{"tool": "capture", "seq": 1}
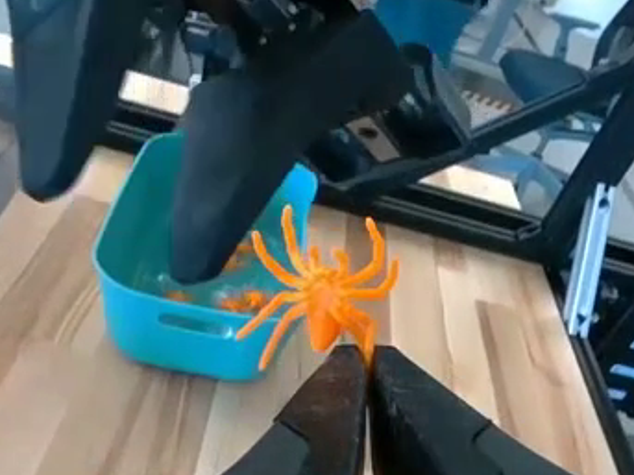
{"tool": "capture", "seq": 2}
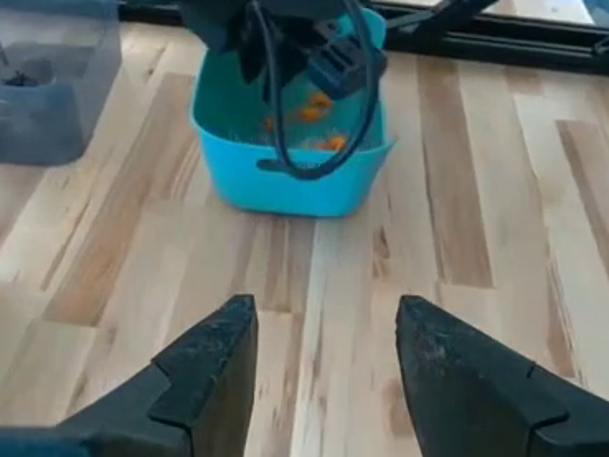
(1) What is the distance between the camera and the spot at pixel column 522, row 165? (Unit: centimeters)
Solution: 48.2 cm
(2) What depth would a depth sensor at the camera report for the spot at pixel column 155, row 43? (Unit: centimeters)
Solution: 56.6 cm
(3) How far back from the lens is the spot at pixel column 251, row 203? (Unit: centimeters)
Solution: 40.3 cm
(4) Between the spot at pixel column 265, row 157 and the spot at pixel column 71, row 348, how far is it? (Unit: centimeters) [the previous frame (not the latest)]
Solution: 32.9 cm
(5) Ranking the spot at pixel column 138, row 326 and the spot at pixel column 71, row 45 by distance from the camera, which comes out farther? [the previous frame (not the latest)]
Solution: The spot at pixel column 138, row 326
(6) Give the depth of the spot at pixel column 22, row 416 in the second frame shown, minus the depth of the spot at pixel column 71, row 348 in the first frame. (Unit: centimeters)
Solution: -10.9 cm
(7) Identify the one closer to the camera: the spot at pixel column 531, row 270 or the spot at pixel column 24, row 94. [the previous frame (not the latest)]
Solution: The spot at pixel column 24, row 94
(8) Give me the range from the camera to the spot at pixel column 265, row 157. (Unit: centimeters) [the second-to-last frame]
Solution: 13.6 cm
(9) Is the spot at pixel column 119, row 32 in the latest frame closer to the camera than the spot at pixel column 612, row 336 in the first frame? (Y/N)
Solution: Y
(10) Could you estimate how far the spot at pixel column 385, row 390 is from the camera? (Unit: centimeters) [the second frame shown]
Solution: 33.1 cm
